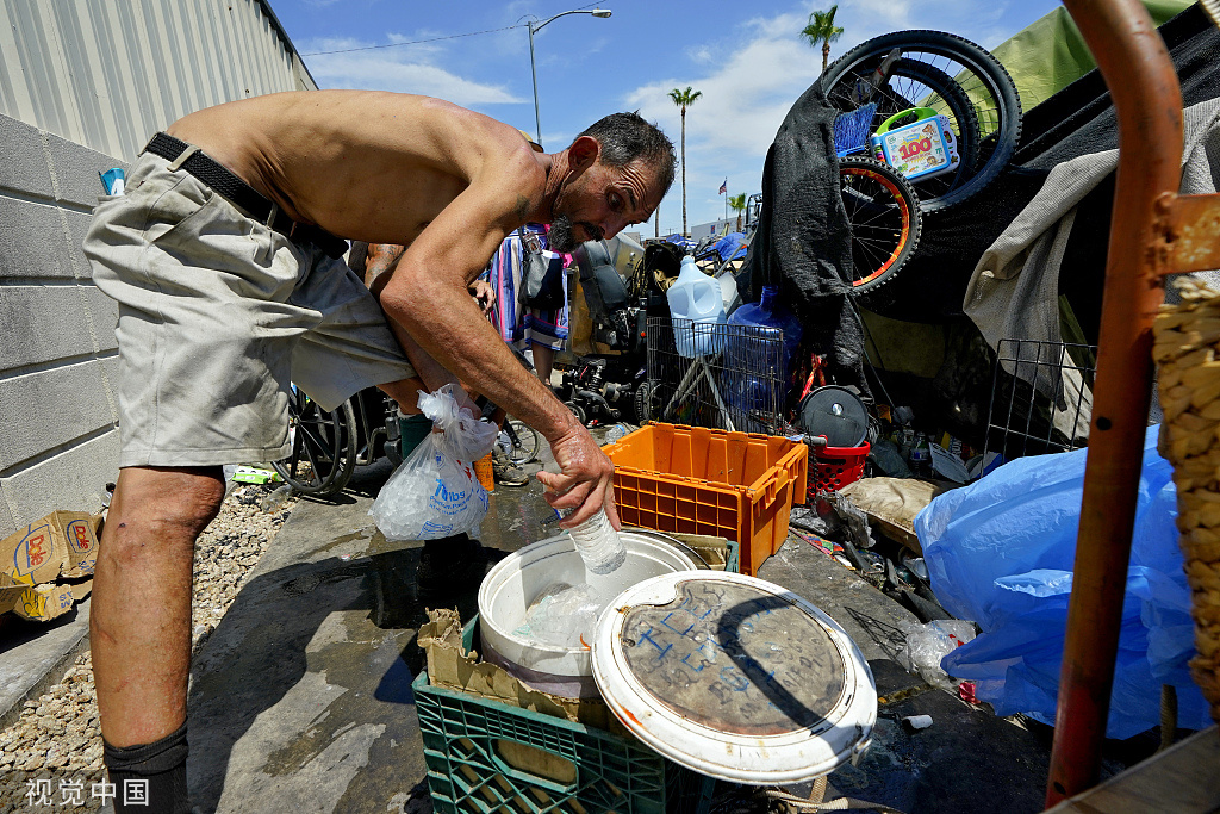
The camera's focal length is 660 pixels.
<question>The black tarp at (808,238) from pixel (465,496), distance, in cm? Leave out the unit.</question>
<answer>130.2</answer>
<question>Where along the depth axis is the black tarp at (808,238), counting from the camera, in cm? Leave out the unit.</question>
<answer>191.8</answer>
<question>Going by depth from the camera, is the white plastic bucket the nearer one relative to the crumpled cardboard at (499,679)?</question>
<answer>no</answer>
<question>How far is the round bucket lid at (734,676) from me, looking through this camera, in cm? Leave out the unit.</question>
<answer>64.9</answer>
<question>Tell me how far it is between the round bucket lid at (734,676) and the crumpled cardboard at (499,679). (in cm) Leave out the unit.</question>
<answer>24.3</answer>
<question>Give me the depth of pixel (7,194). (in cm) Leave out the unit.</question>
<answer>145.3</answer>
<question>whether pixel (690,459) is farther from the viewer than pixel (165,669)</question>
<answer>yes</answer>
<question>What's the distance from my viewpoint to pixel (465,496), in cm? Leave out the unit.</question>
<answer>114.3</answer>
